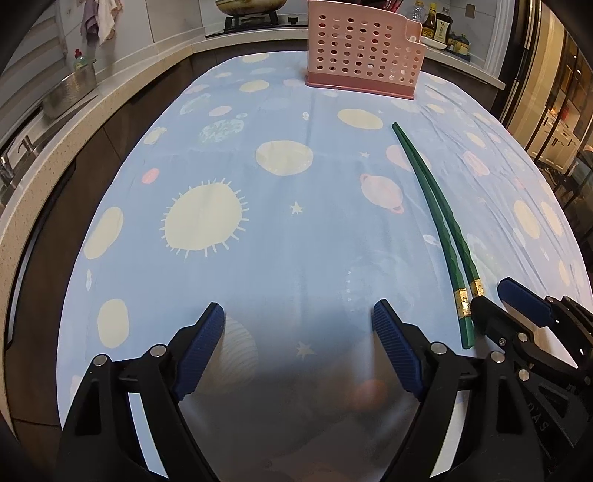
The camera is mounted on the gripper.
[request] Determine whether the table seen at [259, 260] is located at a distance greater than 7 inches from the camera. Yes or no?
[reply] No
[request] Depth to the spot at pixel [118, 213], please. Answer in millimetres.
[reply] Depth: 160 millimetres.
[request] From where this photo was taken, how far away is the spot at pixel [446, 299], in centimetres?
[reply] Somewhere near 12.1 centimetres.
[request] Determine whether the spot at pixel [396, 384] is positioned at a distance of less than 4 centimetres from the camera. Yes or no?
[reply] No
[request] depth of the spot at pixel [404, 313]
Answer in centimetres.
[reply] Looks like 11.9 centimetres.
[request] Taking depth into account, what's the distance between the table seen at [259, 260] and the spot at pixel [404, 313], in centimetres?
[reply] They're about 9.3 centimetres apart.
